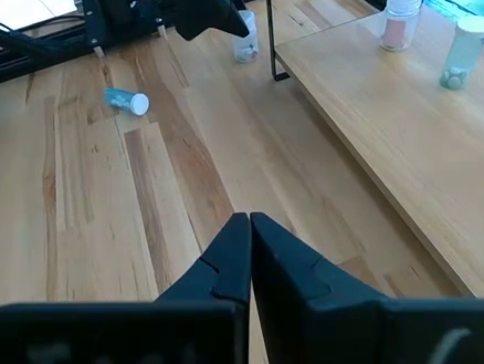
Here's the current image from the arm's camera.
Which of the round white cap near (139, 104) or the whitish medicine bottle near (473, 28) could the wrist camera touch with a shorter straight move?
The whitish medicine bottle
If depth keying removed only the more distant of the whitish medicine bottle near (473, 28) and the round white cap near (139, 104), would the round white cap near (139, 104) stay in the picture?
No
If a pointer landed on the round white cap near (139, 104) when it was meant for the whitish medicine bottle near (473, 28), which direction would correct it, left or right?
Right
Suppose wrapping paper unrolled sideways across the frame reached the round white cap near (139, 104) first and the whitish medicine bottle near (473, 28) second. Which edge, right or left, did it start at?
Left
